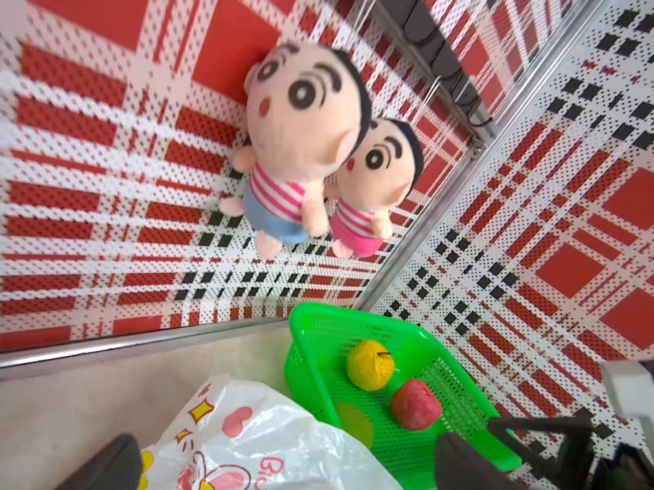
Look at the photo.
The green basket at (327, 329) is positioned to the gripper's right.
The along-axis distance from the fingertips to the green basket works out to 37.6 cm.
